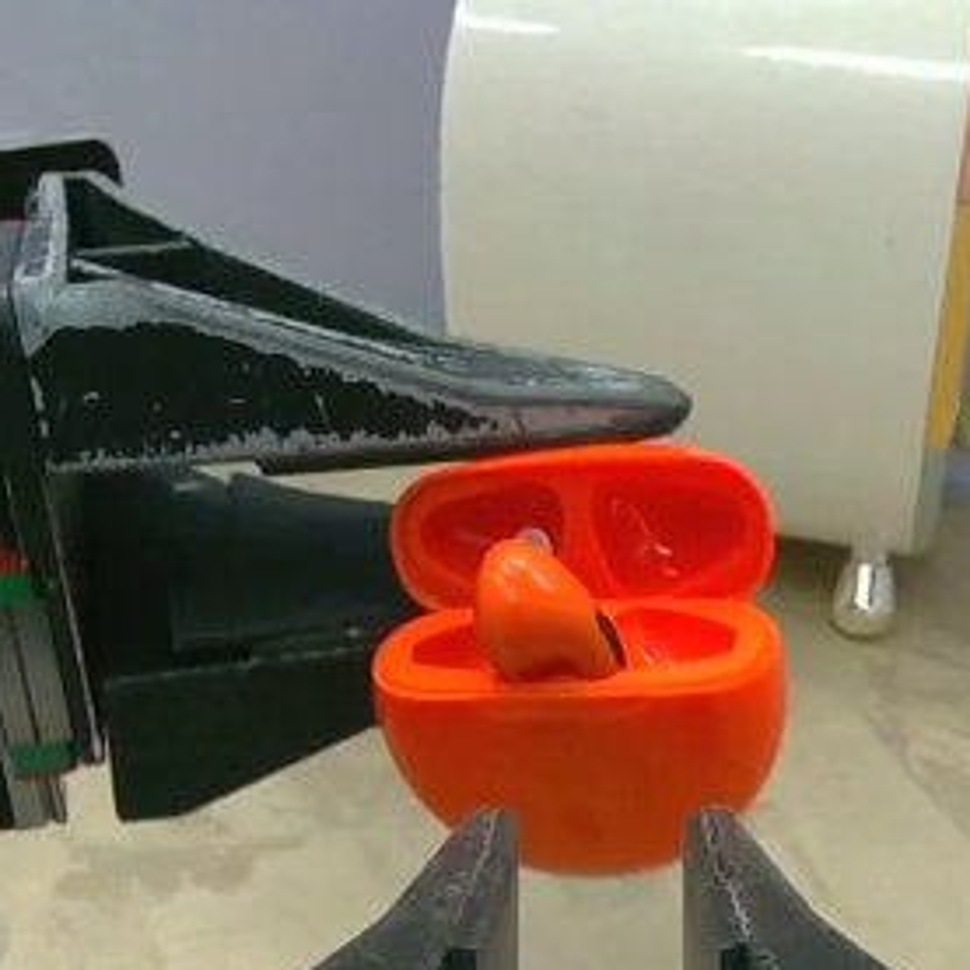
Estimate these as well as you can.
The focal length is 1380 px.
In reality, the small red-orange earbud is 1.7 cm wide.
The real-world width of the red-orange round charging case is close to 4.8 cm.
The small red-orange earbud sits 15.3 cm from the camera.
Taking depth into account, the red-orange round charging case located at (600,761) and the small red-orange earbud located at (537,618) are 1.9 cm apart.
